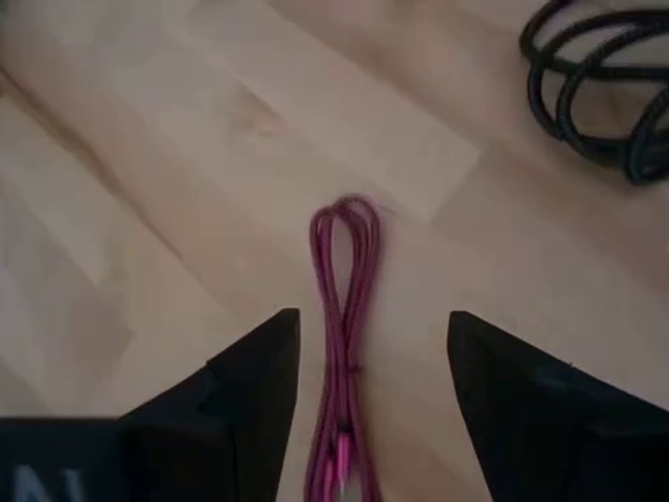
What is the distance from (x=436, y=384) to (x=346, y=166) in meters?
0.108

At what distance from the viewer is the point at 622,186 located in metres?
0.177

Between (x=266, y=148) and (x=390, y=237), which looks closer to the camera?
(x=390, y=237)

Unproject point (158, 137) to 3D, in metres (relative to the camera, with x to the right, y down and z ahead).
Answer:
(-0.101, -0.065, 0.260)

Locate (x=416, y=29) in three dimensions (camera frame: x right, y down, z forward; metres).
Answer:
(0.040, -0.107, 0.218)

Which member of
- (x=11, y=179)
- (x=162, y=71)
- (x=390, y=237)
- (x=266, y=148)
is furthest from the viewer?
(x=11, y=179)

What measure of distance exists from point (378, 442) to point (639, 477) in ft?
0.506

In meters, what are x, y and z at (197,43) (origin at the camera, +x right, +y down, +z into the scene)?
(-0.079, -0.120, 0.262)

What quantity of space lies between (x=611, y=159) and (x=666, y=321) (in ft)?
0.211

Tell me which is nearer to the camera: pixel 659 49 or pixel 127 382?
pixel 659 49

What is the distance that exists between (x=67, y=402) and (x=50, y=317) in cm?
5.1

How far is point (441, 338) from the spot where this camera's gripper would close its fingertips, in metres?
0.089

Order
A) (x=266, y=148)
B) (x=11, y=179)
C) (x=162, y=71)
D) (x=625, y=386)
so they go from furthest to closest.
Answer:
1. (x=11, y=179)
2. (x=162, y=71)
3. (x=266, y=148)
4. (x=625, y=386)

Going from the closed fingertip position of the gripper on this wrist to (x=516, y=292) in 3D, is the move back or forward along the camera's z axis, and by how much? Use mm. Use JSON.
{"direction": "forward", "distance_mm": 74}

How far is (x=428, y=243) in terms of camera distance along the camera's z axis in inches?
7.81

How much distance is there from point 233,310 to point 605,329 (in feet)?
0.537

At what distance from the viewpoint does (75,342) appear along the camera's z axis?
0.837 feet

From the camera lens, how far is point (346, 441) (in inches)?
7.41

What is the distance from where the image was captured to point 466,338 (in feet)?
0.306

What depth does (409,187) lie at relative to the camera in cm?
20.6

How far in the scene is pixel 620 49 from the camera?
0.167 meters

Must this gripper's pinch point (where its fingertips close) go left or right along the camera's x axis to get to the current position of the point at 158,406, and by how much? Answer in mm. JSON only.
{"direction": "left", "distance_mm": 36}

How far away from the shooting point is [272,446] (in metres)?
0.078

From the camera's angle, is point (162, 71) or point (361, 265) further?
point (162, 71)

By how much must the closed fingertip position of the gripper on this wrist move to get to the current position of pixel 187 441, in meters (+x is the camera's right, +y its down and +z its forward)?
(-0.026, -0.002, -0.066)

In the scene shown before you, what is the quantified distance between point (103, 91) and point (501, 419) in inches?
11.62

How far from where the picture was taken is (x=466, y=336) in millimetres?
93
